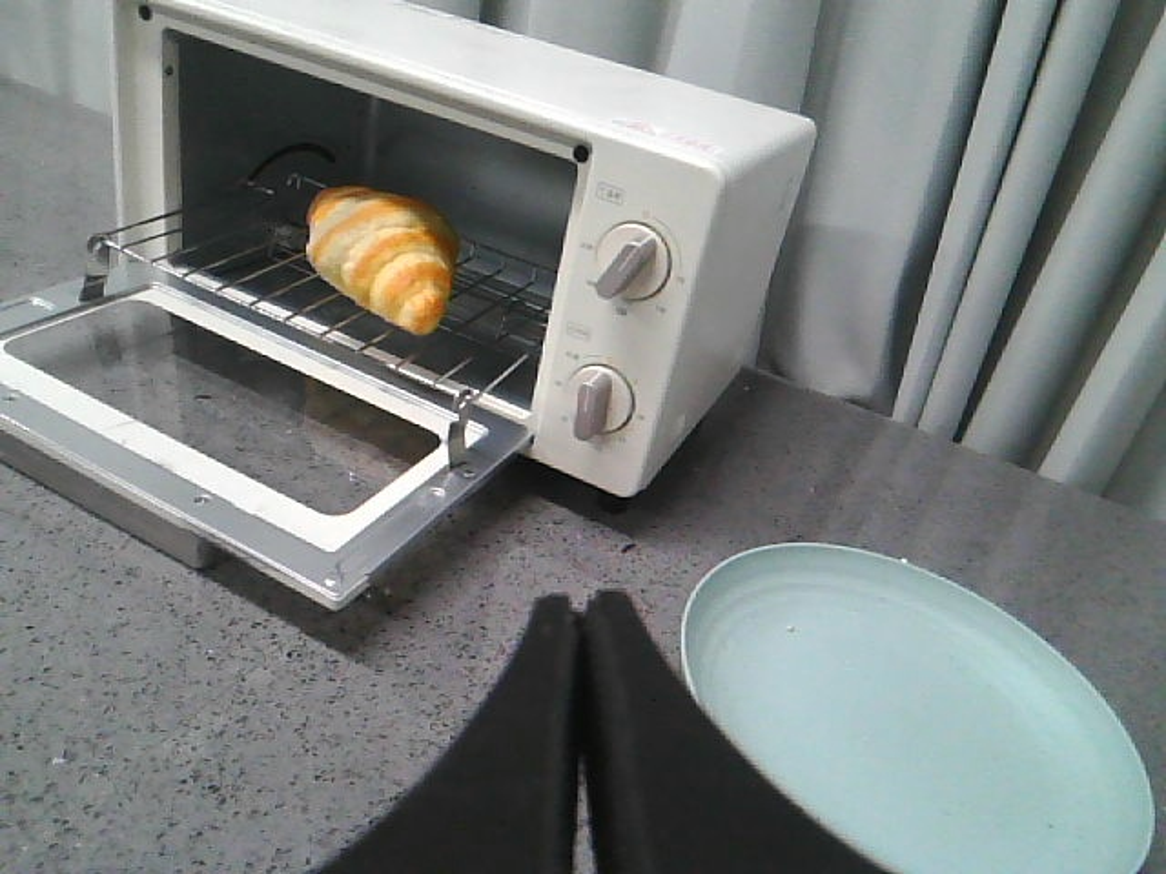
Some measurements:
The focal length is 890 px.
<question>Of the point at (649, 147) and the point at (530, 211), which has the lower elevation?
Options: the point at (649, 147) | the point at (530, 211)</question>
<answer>the point at (530, 211)</answer>
